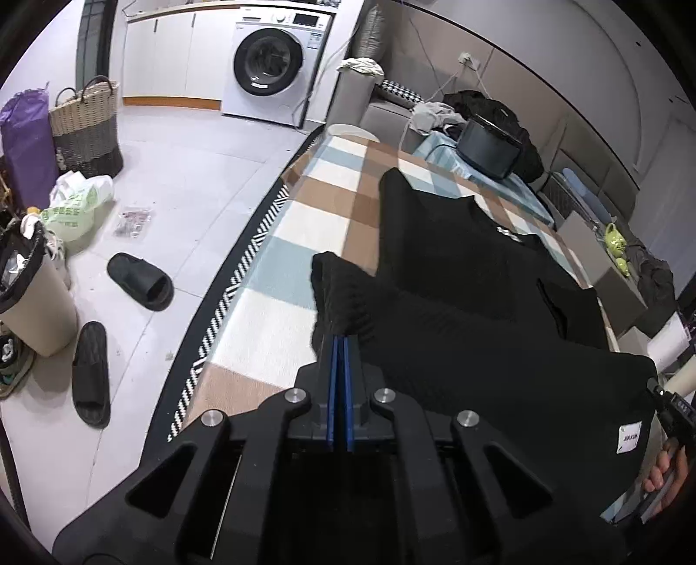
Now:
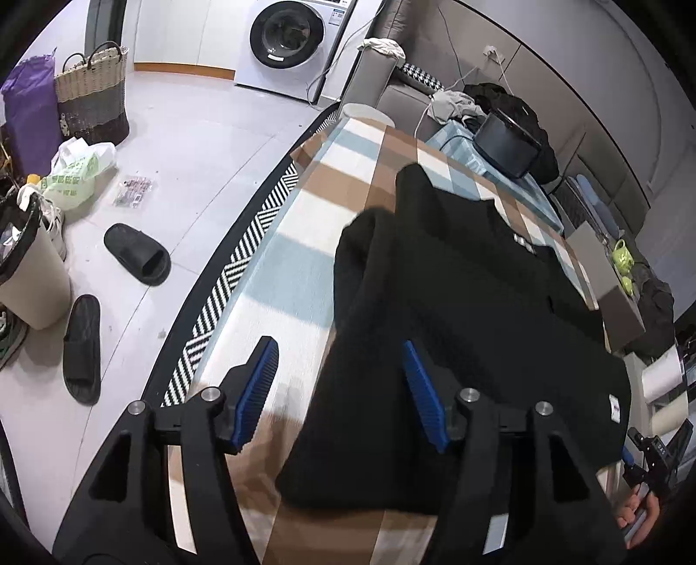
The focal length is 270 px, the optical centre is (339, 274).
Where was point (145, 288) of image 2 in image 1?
[150, 313]
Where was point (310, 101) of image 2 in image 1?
[296, 126]
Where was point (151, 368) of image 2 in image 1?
[161, 389]
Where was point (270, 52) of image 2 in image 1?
[253, 80]
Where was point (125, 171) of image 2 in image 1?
[123, 203]
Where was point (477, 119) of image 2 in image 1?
[458, 126]
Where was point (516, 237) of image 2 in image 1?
[501, 229]
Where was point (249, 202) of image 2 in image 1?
[245, 228]
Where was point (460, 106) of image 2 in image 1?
[440, 116]
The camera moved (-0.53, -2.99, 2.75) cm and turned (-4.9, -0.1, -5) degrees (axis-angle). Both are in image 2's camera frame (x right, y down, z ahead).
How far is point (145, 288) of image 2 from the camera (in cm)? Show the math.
Same point in image 1: (150, 313)
Lens distortion: too large to triangulate
Depth ≈ 65.0 cm
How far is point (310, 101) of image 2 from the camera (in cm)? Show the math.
Same point in image 1: (296, 126)
Lens distortion: too large to triangulate
Depth ≈ 177.0 cm
